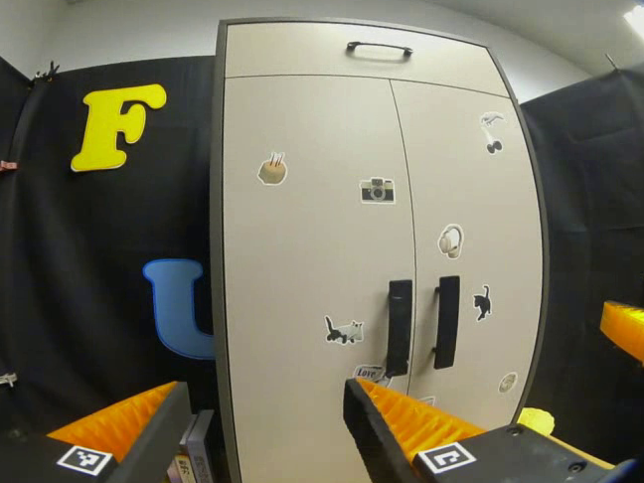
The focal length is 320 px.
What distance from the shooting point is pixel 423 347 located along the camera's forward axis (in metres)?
0.428

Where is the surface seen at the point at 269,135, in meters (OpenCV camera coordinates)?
(-0.068, -0.166, 0.412)

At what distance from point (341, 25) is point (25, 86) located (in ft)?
3.435

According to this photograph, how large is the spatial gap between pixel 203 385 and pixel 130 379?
0.212 m

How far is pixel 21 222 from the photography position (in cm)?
60.1

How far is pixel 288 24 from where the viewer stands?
43.7cm

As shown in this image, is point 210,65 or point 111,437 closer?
point 111,437

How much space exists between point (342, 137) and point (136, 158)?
2.094 ft

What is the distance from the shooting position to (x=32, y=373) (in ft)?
1.817

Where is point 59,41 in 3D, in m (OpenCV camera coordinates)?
(-1.046, -0.987, 0.721)

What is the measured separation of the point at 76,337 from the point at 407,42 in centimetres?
113.0

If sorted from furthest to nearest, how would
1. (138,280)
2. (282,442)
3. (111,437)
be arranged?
(138,280) → (282,442) → (111,437)

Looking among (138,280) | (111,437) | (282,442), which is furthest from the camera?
(138,280)

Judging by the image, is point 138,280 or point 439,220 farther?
point 138,280

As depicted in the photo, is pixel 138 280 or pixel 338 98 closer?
pixel 338 98

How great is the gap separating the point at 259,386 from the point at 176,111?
850 millimetres

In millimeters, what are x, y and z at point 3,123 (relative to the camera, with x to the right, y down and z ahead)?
(-933, -416, 523)

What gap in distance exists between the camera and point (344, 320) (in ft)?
1.356

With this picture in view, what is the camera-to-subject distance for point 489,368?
0.446 metres

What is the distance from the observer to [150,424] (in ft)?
0.296

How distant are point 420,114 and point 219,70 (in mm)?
327

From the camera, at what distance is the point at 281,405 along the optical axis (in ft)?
1.293

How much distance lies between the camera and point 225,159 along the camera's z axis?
39.9cm
